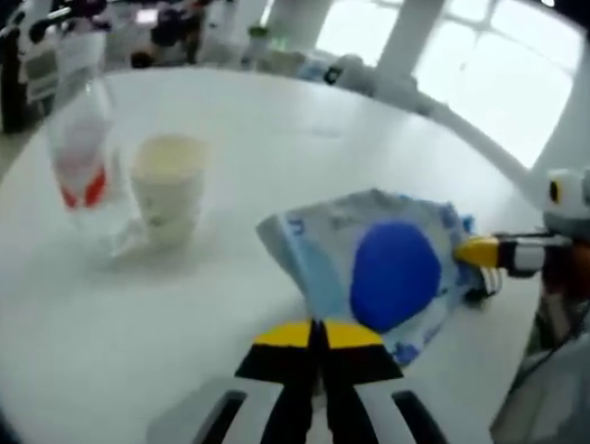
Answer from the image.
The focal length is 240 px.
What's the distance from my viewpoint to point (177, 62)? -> 1660 mm
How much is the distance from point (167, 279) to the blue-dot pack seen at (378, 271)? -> 166 mm
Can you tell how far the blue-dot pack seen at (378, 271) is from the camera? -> 147 mm
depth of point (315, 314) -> 118 mm
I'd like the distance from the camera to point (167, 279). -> 175 mm
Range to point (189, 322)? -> 157 mm
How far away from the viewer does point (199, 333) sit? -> 153 mm
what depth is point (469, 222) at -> 315 mm
